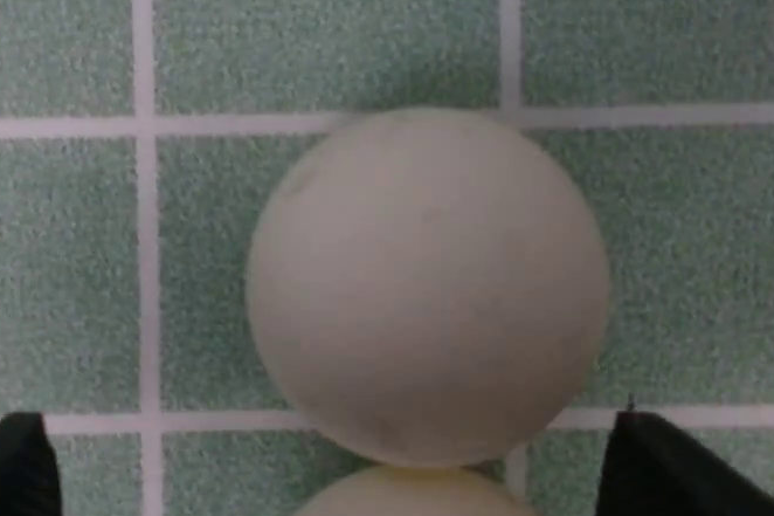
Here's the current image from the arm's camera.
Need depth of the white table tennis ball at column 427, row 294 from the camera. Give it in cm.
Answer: 10.5
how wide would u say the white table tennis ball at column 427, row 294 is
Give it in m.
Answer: 0.038
